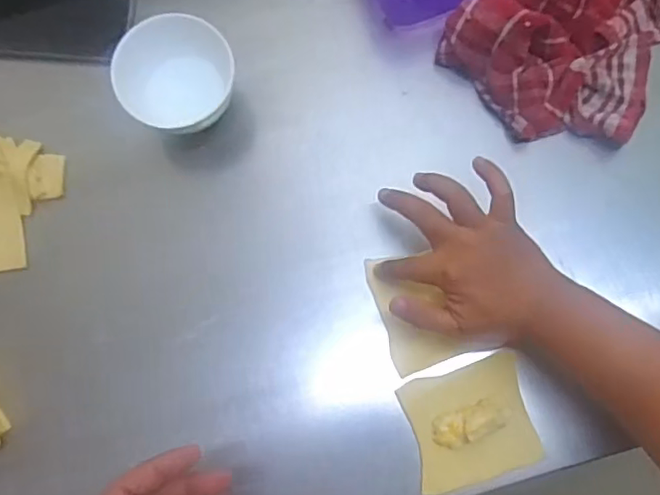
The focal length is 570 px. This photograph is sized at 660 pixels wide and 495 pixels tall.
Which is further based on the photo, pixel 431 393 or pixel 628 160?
pixel 628 160

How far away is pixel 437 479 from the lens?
0.458m

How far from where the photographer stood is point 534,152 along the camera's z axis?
550 mm

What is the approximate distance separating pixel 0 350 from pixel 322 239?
0.978 feet

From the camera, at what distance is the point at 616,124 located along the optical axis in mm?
515

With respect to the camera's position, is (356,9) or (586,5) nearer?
(586,5)

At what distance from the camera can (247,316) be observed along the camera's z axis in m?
0.540

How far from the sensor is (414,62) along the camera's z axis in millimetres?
575

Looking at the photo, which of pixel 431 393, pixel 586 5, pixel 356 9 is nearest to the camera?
pixel 431 393

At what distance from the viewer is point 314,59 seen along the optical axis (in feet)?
1.942

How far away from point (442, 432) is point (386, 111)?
311 mm

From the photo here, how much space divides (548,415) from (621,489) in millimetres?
244

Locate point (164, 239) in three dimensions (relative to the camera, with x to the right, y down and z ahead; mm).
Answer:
(-151, -3, 563)

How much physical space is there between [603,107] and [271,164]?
319mm

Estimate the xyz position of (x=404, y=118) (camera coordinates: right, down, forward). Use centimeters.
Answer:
(7.6, -12.0, 57.1)

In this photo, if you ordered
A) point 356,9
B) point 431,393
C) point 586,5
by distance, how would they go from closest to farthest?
point 431,393
point 586,5
point 356,9

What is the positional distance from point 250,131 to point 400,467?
350 millimetres

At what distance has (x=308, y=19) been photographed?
59.4 cm

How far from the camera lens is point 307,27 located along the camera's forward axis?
0.593m

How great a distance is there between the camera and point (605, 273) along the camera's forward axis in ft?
1.668

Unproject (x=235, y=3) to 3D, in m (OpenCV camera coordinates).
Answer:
(-0.084, -0.225, 0.598)

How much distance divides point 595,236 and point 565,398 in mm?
168
